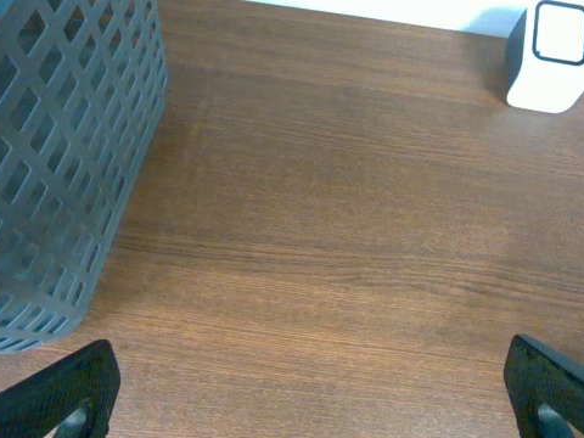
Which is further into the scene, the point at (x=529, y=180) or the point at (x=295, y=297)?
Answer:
The point at (x=529, y=180) is the more distant one.
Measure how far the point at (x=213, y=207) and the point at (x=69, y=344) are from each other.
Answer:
Roughly 19.0 cm in a straight line.
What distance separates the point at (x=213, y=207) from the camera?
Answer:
44.7 cm.
